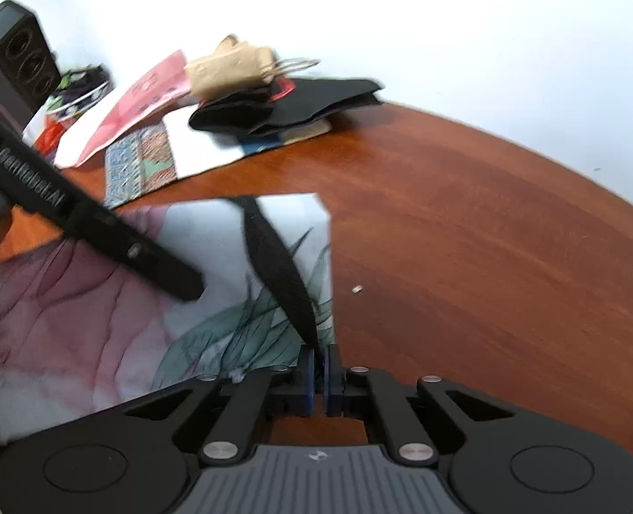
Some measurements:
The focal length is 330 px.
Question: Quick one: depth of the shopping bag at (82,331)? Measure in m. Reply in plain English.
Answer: Estimated at 0.141 metres.

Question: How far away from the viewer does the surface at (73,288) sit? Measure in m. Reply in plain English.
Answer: It's about 0.134 metres away.

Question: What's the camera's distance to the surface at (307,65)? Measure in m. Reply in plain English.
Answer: Somewhere near 0.508 metres.

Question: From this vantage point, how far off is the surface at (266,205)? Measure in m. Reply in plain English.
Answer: Depth: 0.161 metres.

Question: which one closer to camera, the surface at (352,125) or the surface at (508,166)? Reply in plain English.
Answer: The surface at (508,166) sits closer.

